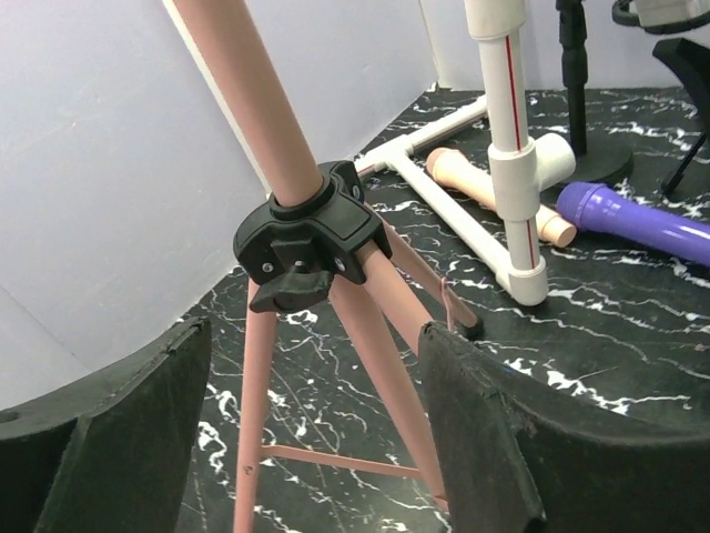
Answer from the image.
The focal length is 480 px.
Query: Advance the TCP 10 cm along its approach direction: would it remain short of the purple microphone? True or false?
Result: True
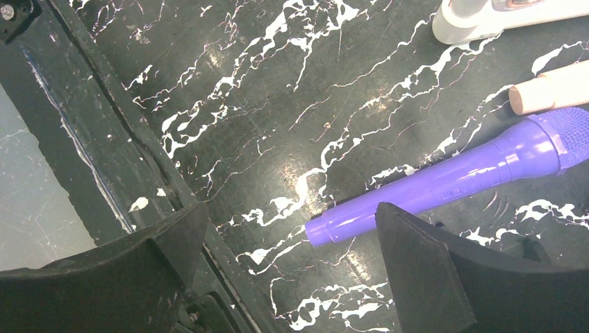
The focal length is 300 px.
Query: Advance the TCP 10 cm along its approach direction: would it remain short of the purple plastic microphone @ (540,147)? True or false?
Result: False
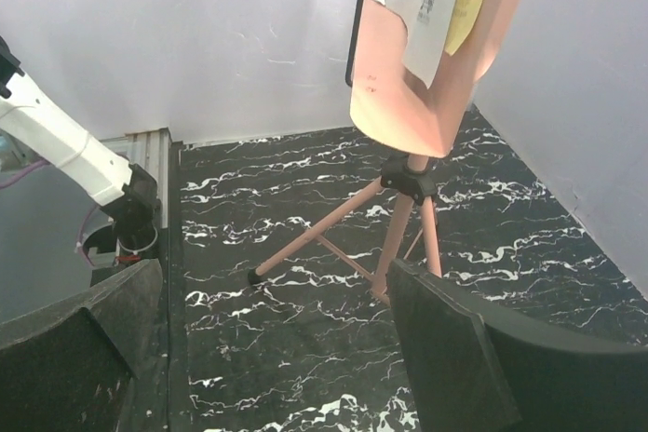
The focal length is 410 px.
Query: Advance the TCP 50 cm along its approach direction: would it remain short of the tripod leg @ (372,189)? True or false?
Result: False
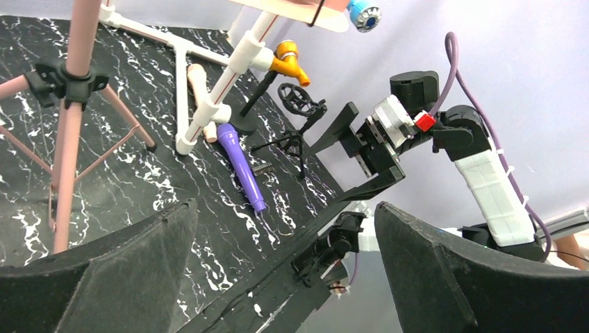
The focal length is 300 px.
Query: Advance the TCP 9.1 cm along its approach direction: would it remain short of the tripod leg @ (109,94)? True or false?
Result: True
